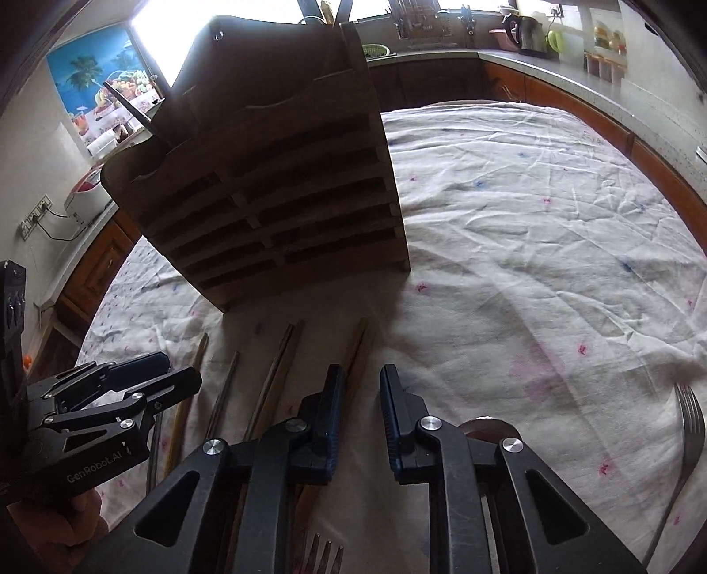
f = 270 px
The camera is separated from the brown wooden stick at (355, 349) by 14.0 centimetres.
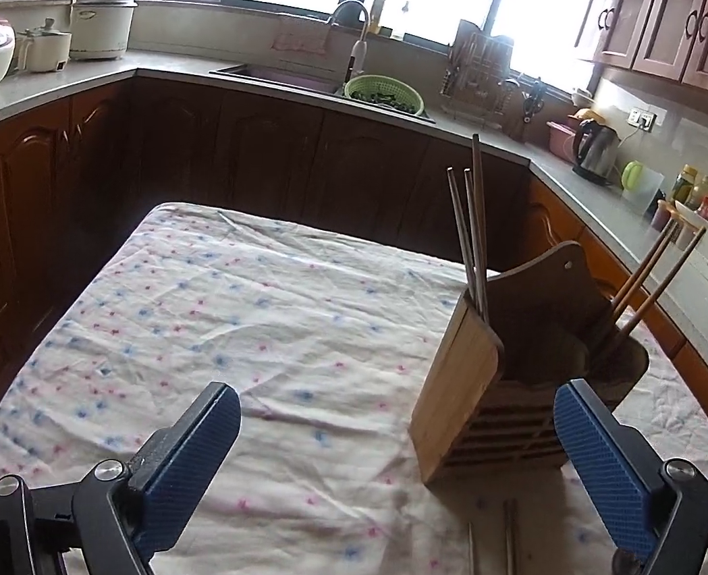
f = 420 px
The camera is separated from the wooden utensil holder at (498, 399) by 23.5 centimetres.
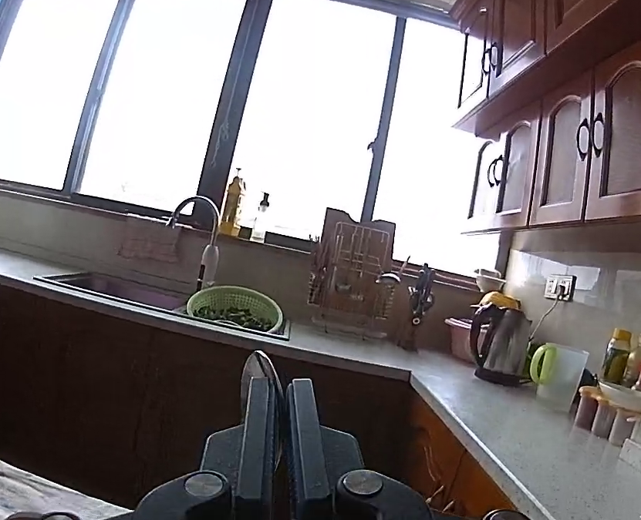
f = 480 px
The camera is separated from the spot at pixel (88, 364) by 121.3 centimetres.
